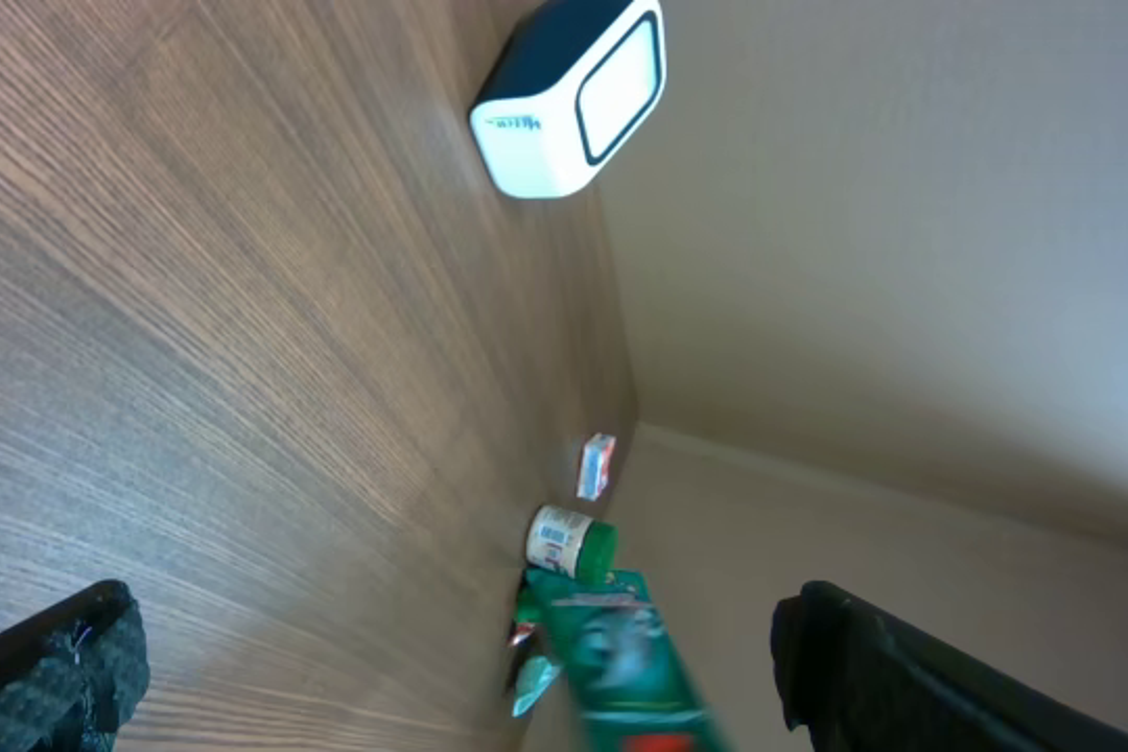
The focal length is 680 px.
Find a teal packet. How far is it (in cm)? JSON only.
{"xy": [642, 707], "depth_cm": 54.9}
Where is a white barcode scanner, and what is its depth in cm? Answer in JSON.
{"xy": [573, 90], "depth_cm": 40.1}
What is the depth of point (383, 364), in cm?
40.8
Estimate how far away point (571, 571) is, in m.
0.670
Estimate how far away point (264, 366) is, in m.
0.319
